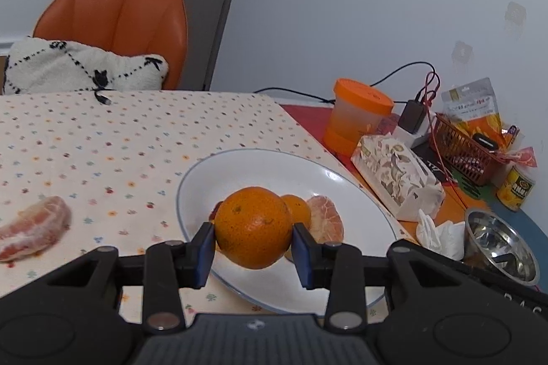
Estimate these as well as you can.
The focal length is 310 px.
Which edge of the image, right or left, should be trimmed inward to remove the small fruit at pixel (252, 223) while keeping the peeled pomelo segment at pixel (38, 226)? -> Right.
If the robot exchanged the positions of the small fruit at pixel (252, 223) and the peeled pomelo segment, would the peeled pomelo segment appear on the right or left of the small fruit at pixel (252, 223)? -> Right.
